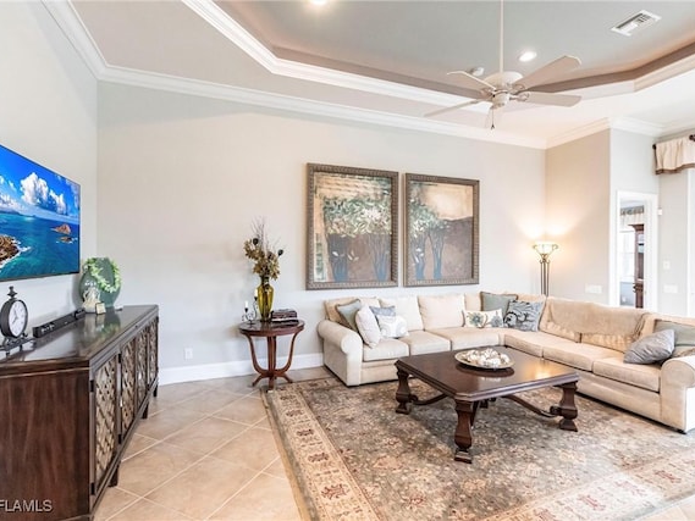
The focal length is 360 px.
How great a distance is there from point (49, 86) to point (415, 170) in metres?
3.90

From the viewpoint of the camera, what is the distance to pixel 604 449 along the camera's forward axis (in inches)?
99.8

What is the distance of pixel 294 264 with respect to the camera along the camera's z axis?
14.5 feet

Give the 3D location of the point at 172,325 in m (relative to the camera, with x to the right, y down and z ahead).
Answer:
(-1.87, 0.70, 3.95)

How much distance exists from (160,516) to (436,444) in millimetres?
1775

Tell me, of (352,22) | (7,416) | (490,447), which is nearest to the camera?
(7,416)

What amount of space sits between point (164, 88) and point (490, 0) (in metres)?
3.27

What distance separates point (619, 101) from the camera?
4279 millimetres

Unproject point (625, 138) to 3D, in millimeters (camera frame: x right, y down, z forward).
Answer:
(3928, -1720, 4966)

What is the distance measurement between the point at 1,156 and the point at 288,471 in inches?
97.3

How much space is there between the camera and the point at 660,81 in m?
3.80

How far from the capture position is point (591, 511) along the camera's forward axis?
1.92 m

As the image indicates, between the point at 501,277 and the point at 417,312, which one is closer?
the point at 417,312

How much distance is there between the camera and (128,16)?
2871 mm

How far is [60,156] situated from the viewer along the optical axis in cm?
291

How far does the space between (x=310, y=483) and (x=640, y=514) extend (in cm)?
183

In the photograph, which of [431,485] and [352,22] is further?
[352,22]

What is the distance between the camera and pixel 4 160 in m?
2.05

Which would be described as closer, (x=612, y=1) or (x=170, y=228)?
(x=612, y=1)

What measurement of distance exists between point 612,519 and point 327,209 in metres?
3.71

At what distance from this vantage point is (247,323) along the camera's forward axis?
3.79 metres

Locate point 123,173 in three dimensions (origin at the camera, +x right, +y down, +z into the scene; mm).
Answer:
(-2288, -889, 3790)

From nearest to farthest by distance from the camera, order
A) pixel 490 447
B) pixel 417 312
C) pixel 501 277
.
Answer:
pixel 490 447 → pixel 417 312 → pixel 501 277
